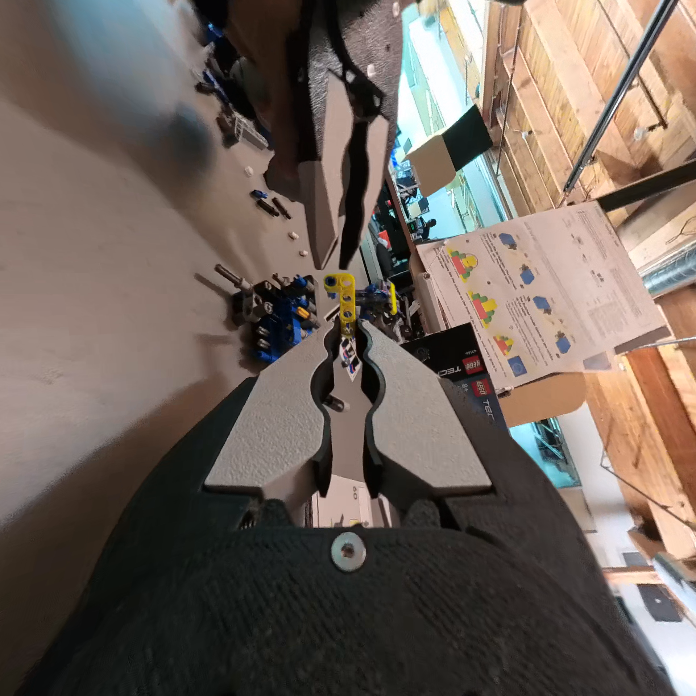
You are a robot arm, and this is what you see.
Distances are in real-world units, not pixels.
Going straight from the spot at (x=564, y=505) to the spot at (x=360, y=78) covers 0.221 m.
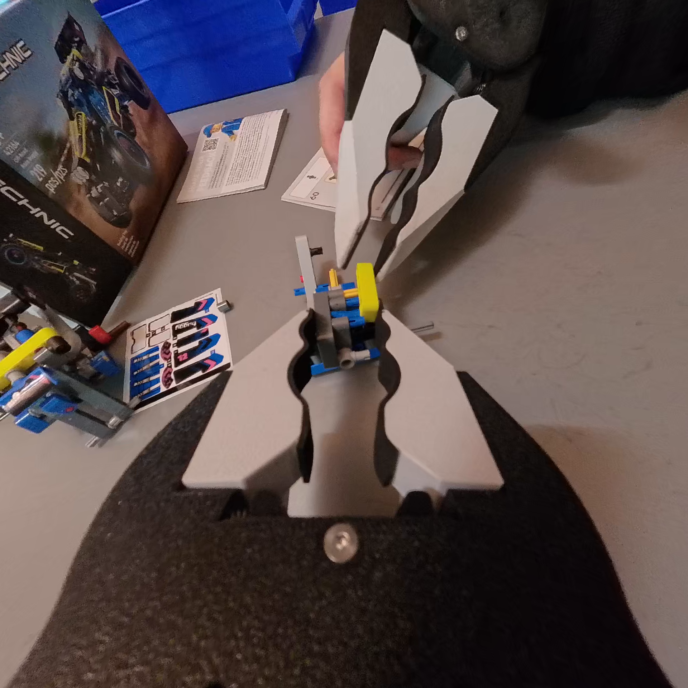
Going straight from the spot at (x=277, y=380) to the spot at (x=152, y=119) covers 0.367 m.
